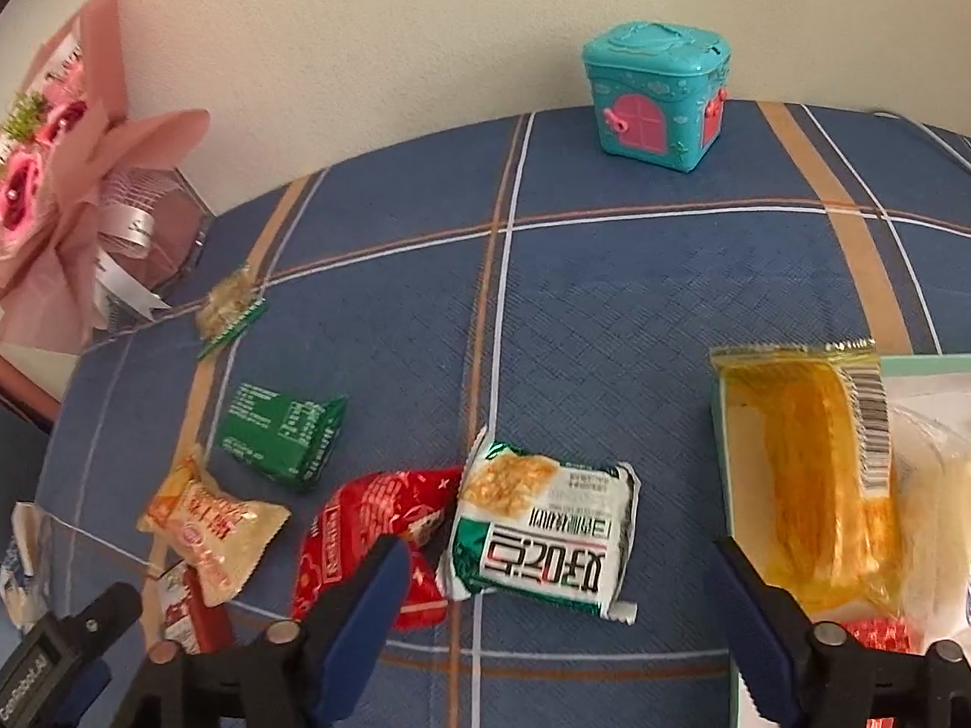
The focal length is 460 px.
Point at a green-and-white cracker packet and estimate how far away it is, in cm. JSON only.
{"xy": [544, 528], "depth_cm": 15.8}
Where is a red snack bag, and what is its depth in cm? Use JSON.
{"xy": [408, 504], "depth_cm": 16.3}
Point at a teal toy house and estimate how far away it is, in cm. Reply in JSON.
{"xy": [656, 79], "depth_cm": 20.1}
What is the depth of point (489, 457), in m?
0.175
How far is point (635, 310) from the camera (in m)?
0.215
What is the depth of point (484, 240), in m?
0.256
